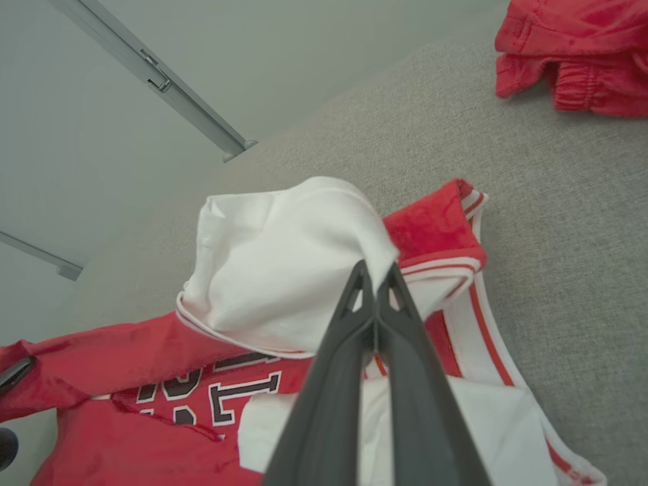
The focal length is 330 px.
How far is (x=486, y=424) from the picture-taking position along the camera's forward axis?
120mm

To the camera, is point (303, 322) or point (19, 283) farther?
point (19, 283)

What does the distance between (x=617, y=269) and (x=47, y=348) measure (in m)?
0.386

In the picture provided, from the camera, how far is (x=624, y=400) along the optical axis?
0.107 meters

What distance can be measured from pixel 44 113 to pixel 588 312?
3.312ft

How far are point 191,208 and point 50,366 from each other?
0.204 m

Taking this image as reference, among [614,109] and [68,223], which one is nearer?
[614,109]

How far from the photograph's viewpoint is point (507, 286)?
0.147 metres

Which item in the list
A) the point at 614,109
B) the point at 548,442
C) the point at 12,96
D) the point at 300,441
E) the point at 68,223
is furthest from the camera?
the point at 68,223

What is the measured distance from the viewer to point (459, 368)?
14.4cm

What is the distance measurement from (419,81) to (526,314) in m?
0.198

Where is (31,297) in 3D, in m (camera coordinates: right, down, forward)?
(-0.979, 0.183, 1.195)

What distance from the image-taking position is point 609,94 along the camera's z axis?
0.461ft

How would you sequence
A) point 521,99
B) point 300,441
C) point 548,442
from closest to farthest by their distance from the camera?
point 300,441 → point 548,442 → point 521,99

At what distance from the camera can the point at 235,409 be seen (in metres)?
0.209

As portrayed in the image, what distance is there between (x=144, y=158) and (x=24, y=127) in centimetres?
25.3

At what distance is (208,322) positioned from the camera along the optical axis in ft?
0.496

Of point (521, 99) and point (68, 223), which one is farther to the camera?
point (68, 223)

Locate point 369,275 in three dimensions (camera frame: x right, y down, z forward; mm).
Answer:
(13, 9, 96)

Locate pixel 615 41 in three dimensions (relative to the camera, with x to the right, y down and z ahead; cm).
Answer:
(12.2, -8.5, 12.2)

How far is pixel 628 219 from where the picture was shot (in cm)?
12.7

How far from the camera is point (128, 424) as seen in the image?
0.253m
